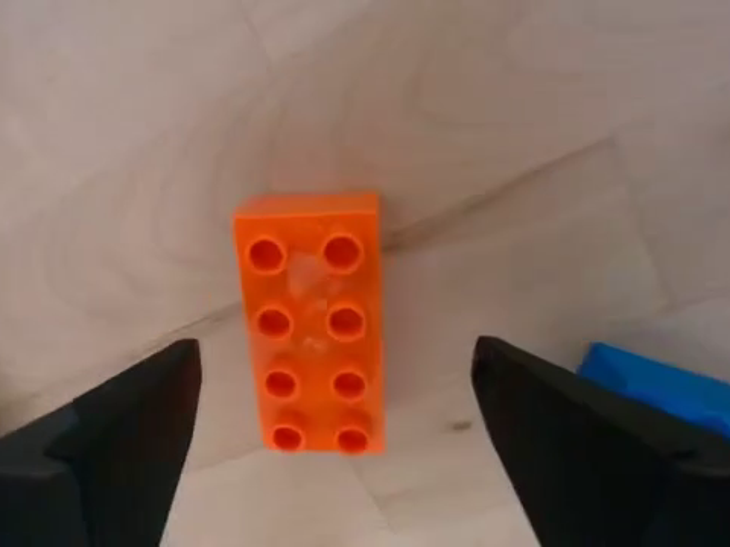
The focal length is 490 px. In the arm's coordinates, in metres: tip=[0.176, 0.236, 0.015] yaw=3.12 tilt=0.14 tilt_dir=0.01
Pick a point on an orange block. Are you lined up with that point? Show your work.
Orange block: at (307, 322)
Going straight down, the gripper lands at: (341, 347)
Offset right in the image ≈ -0.008 m
Offset up in the image ≈ 0.005 m
Image right, in the arm's axes = (cos(yaw), sin(yaw)) = (cos(3.12), sin(3.12)) = (-1.000, 0.022)
Image up, in the arm's axes = (-sin(yaw), cos(yaw)) = (-0.022, -1.000)
Move = offset right × image right + offset up × image up = -0.008 × (-1.000, 0.022) + 0.005 × (-0.022, -1.000) = (0.008, -0.005) m
Target = tip + move = (0.176, 0.236) + (0.008, -0.005) = (0.184, 0.231) m
Distance to move = √(0.008² + (-0.005)²) = 0.009 m
Lined up (within 0.02 m)? 0.009 < 0.02, so yes
